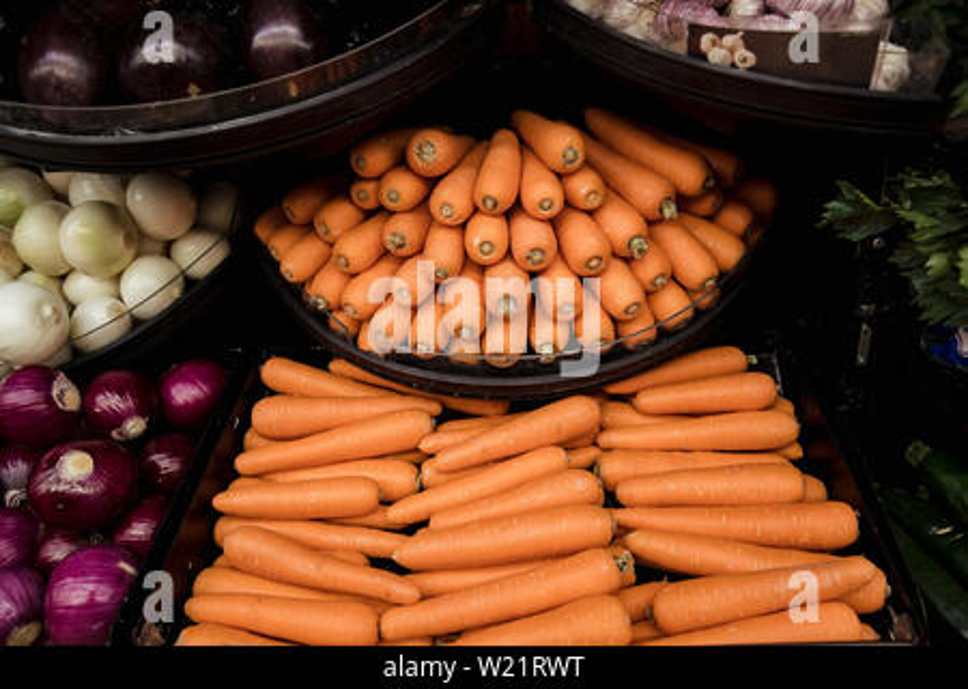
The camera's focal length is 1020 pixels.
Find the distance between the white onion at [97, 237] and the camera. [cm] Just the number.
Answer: 91.6
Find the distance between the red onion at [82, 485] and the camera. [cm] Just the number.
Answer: 81.7
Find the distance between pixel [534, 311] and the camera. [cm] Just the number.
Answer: 83.0
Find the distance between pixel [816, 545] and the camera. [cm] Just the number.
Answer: 77.6
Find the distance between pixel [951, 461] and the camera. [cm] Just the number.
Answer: 83.8
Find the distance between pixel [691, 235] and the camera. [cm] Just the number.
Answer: 85.8
